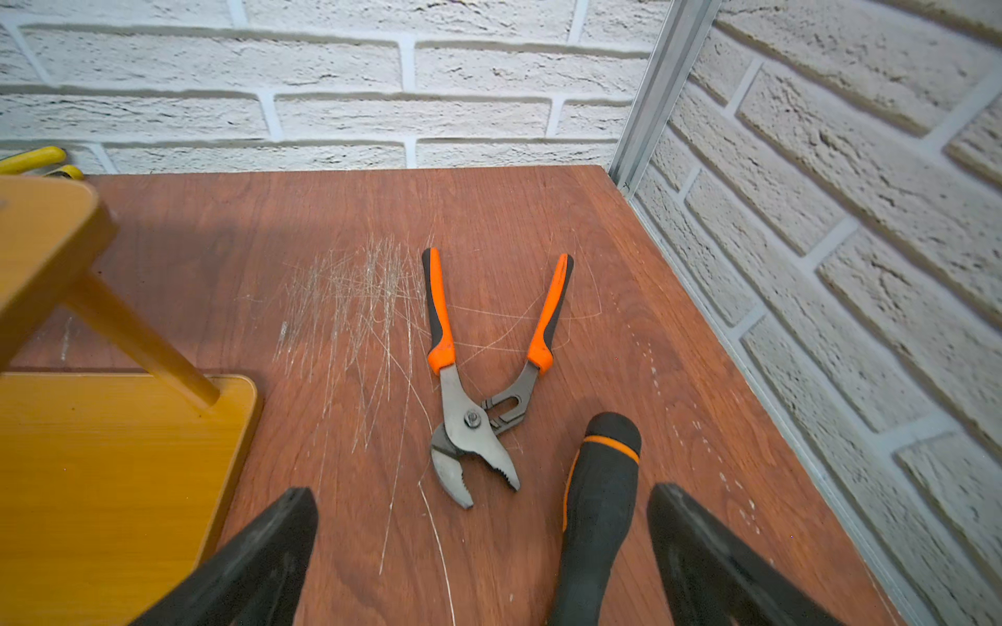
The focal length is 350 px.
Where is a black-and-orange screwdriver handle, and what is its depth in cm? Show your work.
Pixel: (596, 504)
Edge pixels: (563, 516), (630, 526)
Size in the image = √((630 − 563)² + (526 − 516)²) = 68 px
True size ≈ 3.3 cm
Depth = focal length × true size / size in the image = 350 × 3.3 / 68 = 17.0 cm
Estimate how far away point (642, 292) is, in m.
0.33
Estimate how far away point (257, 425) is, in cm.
21.6
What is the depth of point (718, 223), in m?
0.32
